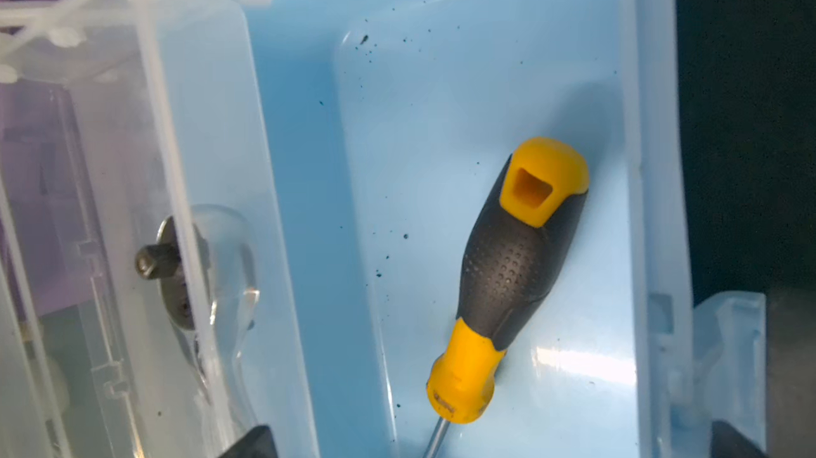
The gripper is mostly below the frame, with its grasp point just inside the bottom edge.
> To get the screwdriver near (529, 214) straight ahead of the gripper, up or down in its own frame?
Up.
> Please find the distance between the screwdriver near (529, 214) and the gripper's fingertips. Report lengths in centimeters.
~7.2cm.
